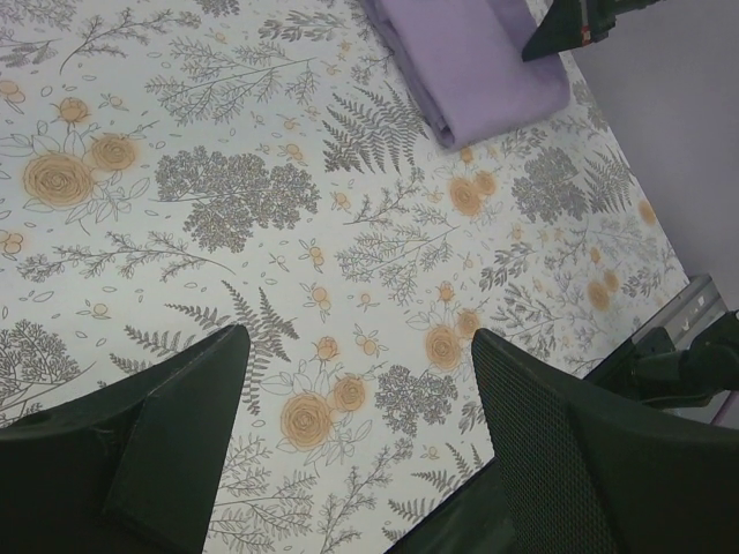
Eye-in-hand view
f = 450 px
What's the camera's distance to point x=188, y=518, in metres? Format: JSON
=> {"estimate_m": 0.102}
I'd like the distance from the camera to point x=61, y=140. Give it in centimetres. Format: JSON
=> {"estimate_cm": 30.8}
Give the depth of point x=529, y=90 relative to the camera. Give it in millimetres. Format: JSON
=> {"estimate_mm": 568}
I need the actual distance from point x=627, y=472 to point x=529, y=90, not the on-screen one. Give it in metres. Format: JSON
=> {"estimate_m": 0.600}
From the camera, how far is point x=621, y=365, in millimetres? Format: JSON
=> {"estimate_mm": 527}
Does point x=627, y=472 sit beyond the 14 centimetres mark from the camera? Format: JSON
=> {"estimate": false}
